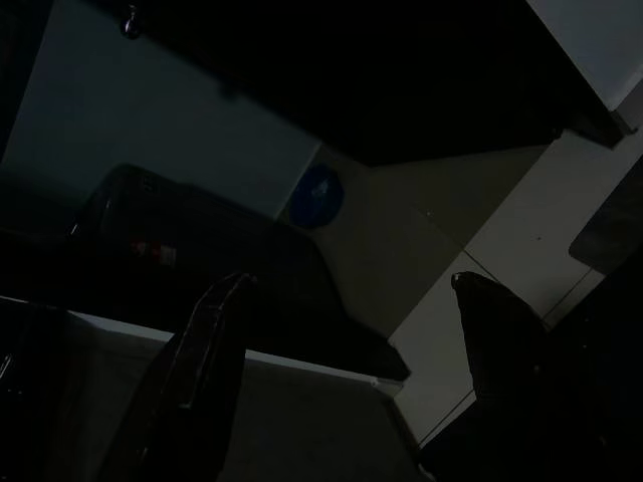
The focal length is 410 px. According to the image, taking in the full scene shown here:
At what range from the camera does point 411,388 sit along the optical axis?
97.9 centimetres

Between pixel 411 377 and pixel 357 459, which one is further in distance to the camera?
pixel 411 377

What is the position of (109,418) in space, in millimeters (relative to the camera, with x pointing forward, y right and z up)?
(562, -293, -246)

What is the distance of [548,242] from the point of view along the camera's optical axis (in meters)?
0.87

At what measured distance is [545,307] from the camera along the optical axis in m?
0.82

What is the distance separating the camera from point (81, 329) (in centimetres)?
65.1

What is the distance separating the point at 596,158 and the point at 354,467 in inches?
30.86

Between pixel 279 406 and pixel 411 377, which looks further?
pixel 411 377

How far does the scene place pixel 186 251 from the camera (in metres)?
1.05

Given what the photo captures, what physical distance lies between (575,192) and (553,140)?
0.16 metres

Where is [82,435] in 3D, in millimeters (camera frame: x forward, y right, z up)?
(525, -308, -252)

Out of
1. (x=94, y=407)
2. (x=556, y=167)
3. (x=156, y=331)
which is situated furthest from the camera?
(x=556, y=167)

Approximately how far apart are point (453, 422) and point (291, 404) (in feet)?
1.18

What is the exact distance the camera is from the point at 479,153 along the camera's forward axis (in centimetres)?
111.0

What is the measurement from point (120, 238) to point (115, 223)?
6.0 cm

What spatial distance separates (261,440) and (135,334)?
0.909 feet

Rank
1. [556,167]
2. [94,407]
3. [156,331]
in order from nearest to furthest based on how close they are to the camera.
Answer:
[94,407]
[156,331]
[556,167]

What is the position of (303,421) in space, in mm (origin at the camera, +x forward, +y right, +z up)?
(741, -34, -329)

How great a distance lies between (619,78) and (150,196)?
112.2cm

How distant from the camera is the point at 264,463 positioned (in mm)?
629

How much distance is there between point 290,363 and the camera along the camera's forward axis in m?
0.84

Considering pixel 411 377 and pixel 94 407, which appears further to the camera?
pixel 411 377

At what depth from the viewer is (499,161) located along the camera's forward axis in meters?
1.05
